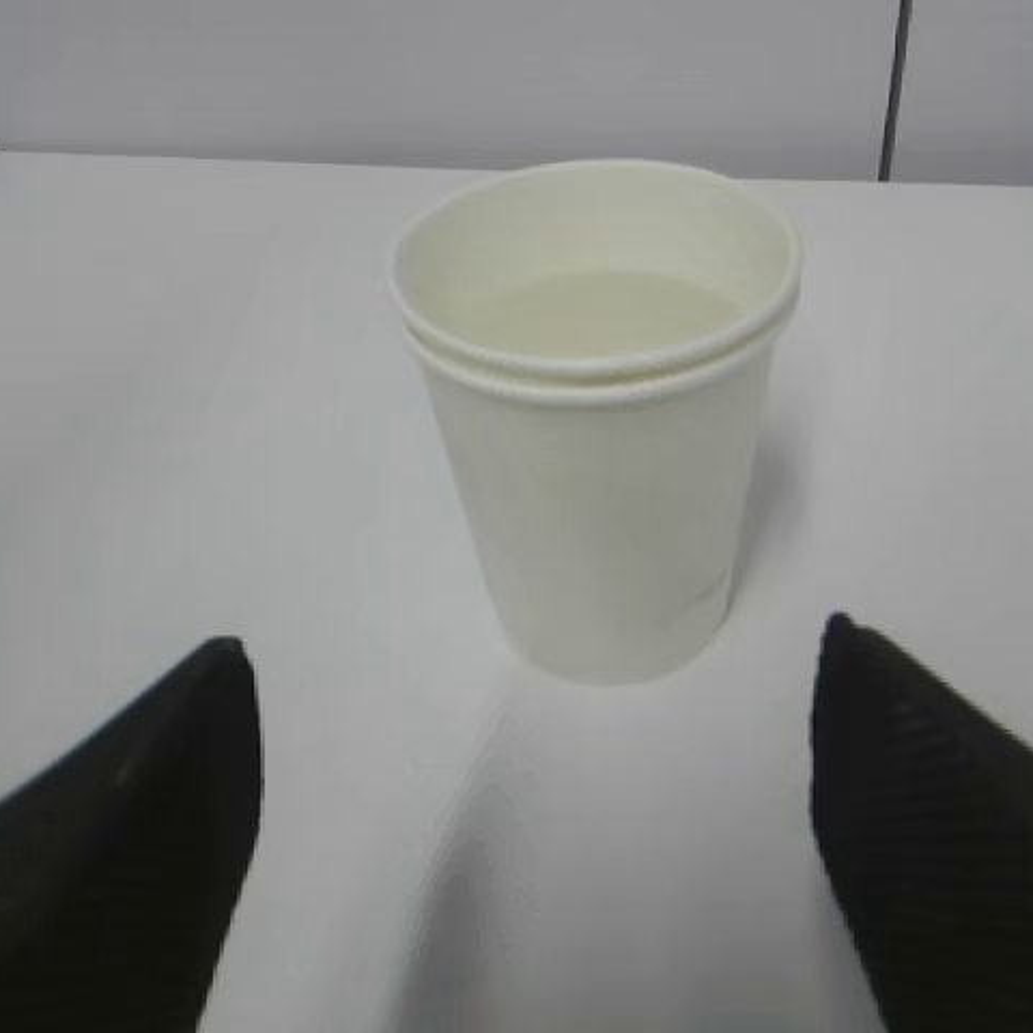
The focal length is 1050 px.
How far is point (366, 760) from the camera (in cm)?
21.1
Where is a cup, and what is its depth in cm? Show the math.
Pixel: (595, 306)
Opposite edges: (561, 165), (714, 631)
Span in the image = √((714 − 561)² + (631 − 165)²) = 490 px
True span ≈ 10.0 cm
Depth = focal length × true span ÷ span in the image = 1050 × 10.0 ÷ 490 = 21.4 cm
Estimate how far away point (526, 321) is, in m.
0.21
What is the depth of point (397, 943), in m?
0.18
